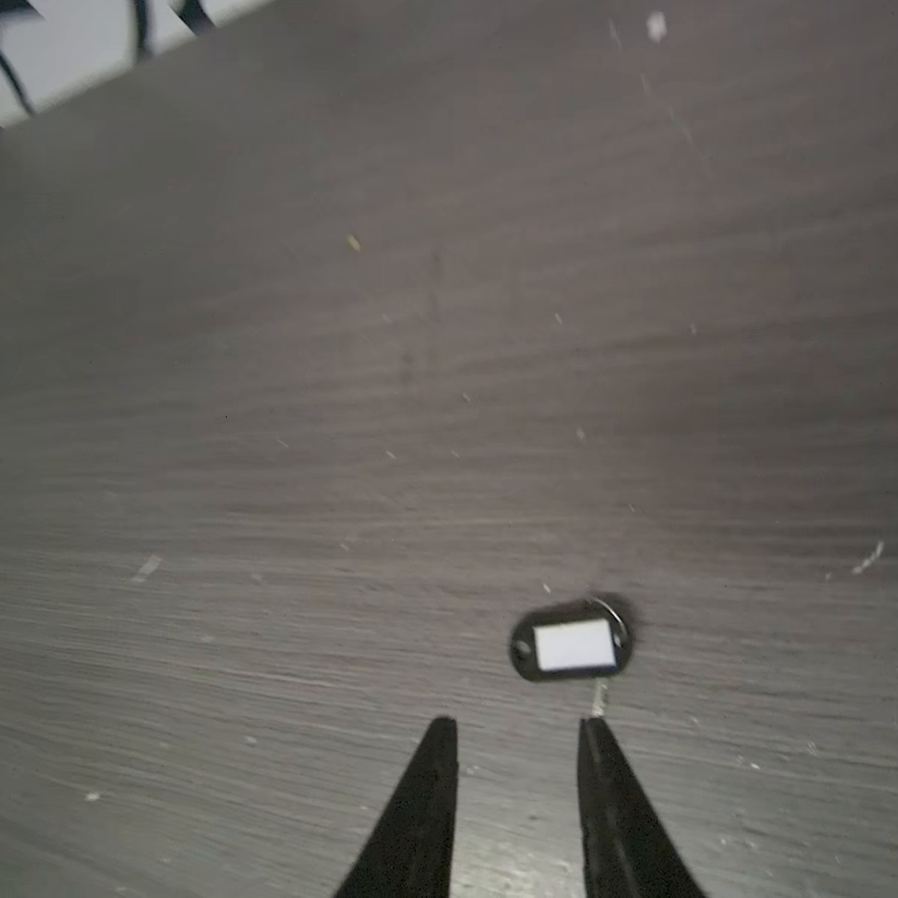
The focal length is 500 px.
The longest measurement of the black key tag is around 0.05m.
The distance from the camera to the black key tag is 0.19m.
